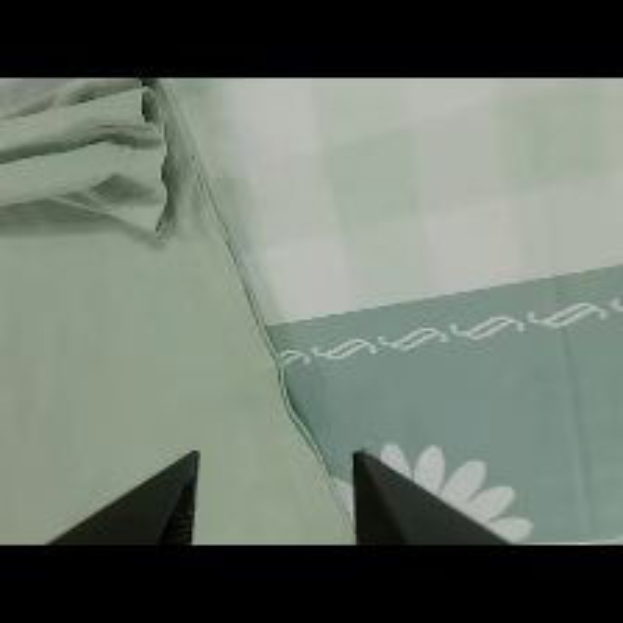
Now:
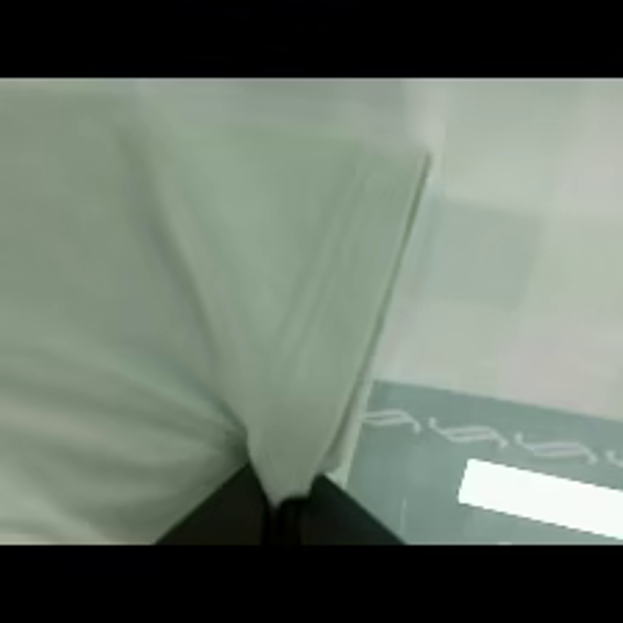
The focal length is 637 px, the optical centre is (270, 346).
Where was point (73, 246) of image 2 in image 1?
out of view
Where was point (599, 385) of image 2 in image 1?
[364, 269]
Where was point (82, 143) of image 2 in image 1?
out of view
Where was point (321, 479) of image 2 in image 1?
on the gripper
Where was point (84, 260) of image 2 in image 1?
out of view
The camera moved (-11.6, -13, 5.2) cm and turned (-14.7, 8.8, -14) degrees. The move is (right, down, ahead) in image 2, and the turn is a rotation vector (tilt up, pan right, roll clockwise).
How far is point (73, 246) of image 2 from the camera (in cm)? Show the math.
Match in image 1: out of view, so can't triangulate
Depth: about 28.5 cm
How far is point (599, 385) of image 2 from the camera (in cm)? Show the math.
Match in image 1: (364, 269)
Lens distortion: small
Corrected for the turn = (364, 269) rotated by (14.7, -8.8, 14) degrees = (306, 113)
Parallax in x = 306 - 599 = -293 px
Pixels from centre = 306 - 270 = 36 px
Depth = (focal length * move right - pixels from centre * move ahead) / parallax = (637 * (-11.6) - 36 * 5.2) / (-293) = (-7389.2 - 187.2) / (-293) = -7576.4 / (-293) = 25.9 cm
